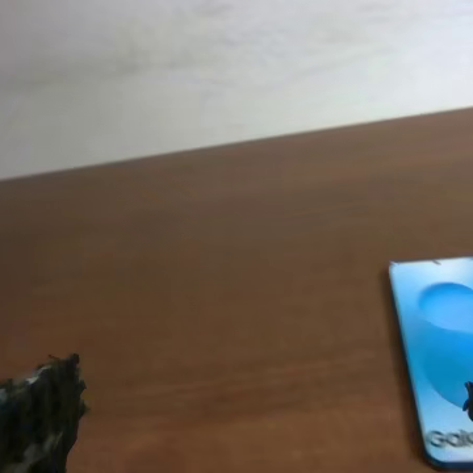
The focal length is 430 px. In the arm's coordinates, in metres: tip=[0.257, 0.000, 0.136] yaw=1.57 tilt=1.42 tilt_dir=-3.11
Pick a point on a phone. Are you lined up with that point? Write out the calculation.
Phone: at (463, 337)
Where the gripper would land if lowered straight down: below the image
Gap right in the image: about 0.095 m
Gap up in the image: about 0.130 m
Image right, in the arm's axes = (cos(yaw), sin(yaw)) = (cos(1.57), sin(1.57)) = (0.001, 1.000)
Image up, in the arm's axes = (-sin(yaw), cos(yaw)) = (-1.000, 0.001)
Move = gap right * image right + gap up * image up = 0.095 * (0.001, 1.000) + 0.130 * (-1.000, 0.001) = (-0.130, 0.095) m
New position = tip + move = (0.257, 0.000) + (-0.130, 0.095) = (0.127, 0.095) m
Distance to move = sqrt((-0.130)^2 + 0.095^2) = 0.161 m
Lined up (within 0.02 m)? 0.161 >= 0.02, so no
